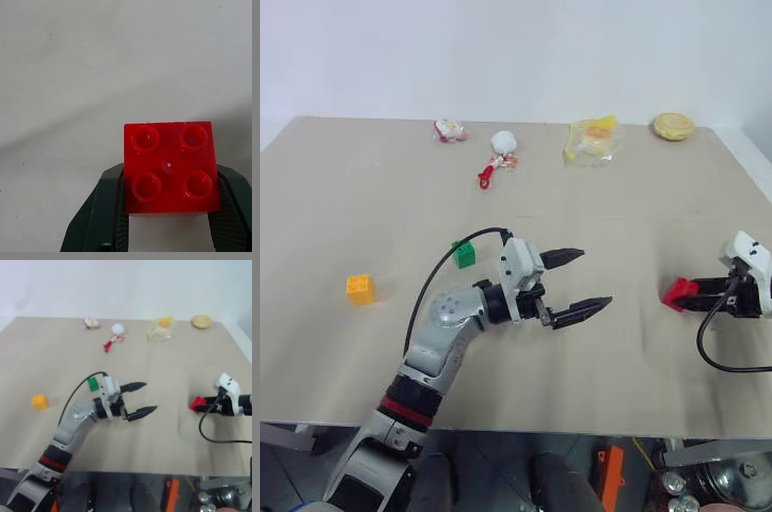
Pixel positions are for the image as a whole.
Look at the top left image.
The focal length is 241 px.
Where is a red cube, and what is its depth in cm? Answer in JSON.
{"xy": [170, 168], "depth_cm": 7.8}
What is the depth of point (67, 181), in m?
0.110
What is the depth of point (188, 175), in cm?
7.5
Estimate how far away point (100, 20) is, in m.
0.140
